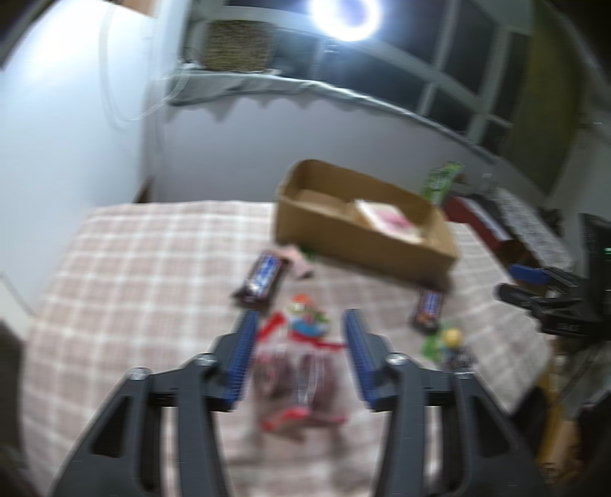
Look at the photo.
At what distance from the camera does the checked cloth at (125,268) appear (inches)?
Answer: 8.7
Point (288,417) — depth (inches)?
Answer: 5.2
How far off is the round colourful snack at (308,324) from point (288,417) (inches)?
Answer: 3.6
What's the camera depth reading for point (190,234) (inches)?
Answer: 11.2
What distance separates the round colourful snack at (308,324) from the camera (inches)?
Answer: 8.2
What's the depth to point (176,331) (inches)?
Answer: 7.4
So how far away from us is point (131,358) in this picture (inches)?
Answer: 6.0
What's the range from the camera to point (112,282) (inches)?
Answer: 8.0
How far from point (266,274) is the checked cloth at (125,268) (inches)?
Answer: 6.8
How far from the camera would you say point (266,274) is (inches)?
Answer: 9.4
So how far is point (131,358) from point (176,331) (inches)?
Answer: 2.1
